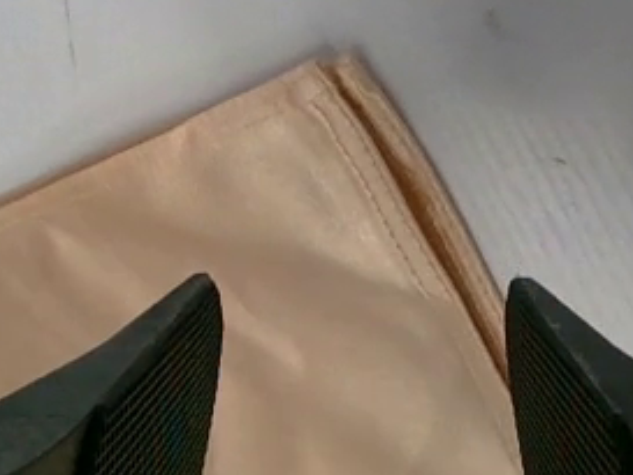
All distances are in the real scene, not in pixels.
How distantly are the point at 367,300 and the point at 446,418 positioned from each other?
0.03 m

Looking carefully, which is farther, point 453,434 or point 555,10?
point 453,434

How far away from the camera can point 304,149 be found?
0.20 m

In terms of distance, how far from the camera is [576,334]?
0.377 feet

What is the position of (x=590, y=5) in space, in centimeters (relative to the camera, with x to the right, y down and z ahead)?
(4.7, -4.0, 15.1)

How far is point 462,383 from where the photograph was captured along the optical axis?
7.99 inches

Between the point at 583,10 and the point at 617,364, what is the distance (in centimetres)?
7.3

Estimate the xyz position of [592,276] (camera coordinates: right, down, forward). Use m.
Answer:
(0.054, 0.008, 0.174)

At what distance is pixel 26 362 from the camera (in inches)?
11.66

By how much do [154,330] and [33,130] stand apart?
14.4 cm

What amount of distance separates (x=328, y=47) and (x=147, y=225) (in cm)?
7.9

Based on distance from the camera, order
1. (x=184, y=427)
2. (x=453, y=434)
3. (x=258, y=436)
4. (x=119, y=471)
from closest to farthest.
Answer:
1. (x=119, y=471)
2. (x=184, y=427)
3. (x=453, y=434)
4. (x=258, y=436)

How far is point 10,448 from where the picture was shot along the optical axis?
0.268 feet

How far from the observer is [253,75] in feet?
0.65

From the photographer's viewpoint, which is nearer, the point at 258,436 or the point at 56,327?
the point at 258,436

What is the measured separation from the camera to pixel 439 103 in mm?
175

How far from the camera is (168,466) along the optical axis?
114 mm

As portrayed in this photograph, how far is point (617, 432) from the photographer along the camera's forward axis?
8.5 centimetres

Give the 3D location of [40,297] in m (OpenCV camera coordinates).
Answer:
(-0.082, 0.018, 0.277)

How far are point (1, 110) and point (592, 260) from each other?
0.16 meters

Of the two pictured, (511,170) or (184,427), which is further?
(511,170)

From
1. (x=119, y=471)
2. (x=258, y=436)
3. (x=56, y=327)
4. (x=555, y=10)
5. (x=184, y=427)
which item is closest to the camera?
(x=119, y=471)
